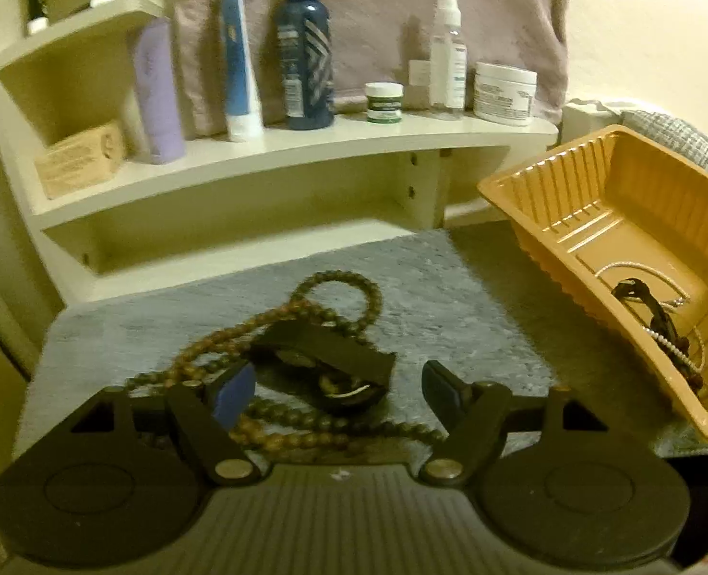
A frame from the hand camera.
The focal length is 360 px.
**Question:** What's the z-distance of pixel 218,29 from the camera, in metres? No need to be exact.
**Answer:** approx. 0.21 m

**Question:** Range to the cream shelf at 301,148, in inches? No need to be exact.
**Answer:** approx. 9 in

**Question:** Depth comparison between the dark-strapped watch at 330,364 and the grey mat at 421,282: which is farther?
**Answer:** the grey mat

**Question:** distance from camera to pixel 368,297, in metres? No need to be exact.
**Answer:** approx. 0.24 m

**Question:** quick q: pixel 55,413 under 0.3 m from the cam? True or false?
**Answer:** true

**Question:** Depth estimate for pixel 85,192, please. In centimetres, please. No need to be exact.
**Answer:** approx. 20 cm

